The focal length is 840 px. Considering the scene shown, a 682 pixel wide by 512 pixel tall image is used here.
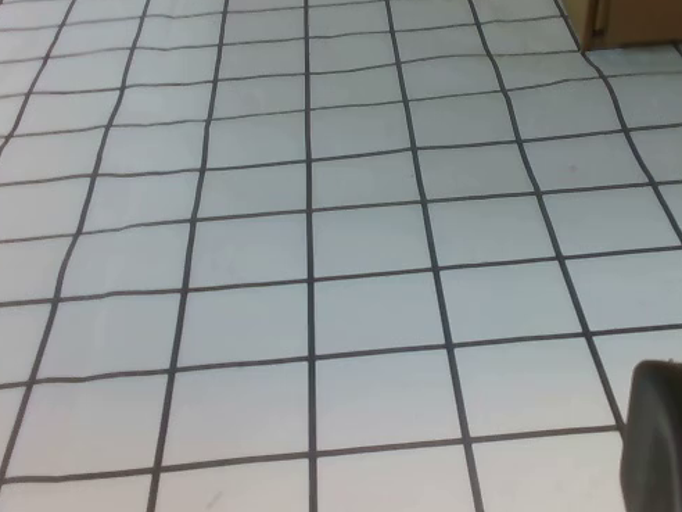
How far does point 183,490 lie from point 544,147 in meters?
0.21

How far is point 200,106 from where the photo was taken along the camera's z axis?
432 mm

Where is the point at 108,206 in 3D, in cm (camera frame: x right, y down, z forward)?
(-10.1, -2.2, 37.6)

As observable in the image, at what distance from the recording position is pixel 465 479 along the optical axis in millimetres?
252

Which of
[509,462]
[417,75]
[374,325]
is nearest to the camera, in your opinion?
[509,462]

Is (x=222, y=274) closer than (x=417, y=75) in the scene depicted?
Yes

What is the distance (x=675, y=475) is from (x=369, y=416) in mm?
189

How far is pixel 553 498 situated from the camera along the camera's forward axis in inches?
9.60

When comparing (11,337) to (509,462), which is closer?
(509,462)

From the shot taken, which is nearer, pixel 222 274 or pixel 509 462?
pixel 509 462

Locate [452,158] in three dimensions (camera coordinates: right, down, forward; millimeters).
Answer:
(50, -44, 375)

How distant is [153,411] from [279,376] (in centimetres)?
4.3

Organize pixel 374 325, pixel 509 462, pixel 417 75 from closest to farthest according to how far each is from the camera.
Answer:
1. pixel 509 462
2. pixel 374 325
3. pixel 417 75

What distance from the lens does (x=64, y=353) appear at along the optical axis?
311 mm

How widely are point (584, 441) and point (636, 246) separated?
9.5 cm

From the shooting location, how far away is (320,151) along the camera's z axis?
0.39 meters

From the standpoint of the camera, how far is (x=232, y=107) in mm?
428

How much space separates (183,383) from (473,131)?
181 mm

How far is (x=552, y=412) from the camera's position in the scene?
10.48 inches

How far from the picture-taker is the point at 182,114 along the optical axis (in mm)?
427

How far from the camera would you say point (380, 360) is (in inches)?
11.45

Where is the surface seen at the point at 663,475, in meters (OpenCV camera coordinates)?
(0.037, 0.025, 0.095)

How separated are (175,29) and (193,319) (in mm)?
246
